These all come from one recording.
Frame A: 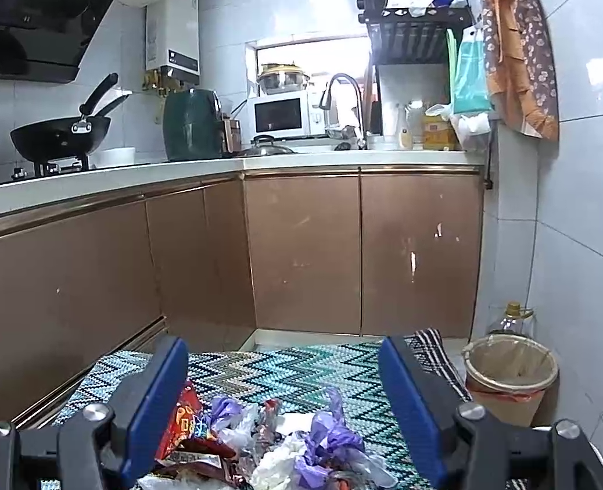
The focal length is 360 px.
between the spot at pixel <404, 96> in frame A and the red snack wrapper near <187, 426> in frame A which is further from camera The spot at pixel <404, 96> in frame A
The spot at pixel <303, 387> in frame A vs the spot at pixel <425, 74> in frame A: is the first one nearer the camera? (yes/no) Yes
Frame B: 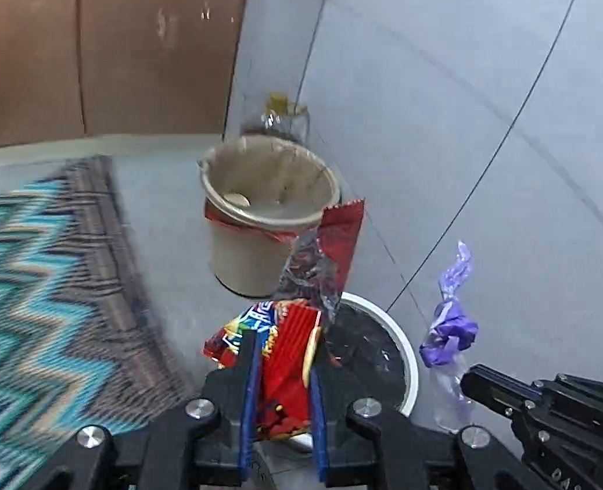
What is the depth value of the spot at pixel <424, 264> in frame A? 1252 millimetres
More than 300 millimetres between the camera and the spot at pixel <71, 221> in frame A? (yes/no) Yes
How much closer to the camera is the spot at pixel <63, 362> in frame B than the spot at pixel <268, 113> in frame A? 1590 millimetres
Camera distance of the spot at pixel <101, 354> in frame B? 198 millimetres
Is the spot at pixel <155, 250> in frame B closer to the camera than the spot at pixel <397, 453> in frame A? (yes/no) No
